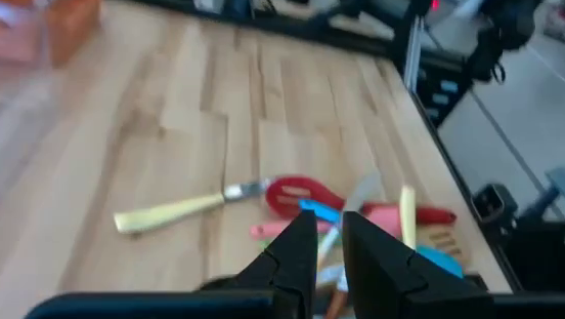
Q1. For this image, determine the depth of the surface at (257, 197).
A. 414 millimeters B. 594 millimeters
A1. A

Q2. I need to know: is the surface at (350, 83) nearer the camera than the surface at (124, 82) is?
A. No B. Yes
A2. A

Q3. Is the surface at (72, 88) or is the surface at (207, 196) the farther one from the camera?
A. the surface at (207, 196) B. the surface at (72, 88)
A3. B

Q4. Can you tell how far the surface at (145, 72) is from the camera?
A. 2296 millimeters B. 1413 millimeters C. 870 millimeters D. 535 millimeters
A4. D

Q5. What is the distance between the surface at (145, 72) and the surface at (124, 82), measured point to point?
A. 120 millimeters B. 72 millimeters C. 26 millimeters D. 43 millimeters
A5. D

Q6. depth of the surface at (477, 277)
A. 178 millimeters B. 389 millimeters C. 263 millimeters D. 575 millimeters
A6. B

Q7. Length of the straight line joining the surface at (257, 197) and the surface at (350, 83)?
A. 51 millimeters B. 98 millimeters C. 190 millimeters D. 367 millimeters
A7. D

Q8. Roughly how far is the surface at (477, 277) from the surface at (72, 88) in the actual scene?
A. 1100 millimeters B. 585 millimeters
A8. B

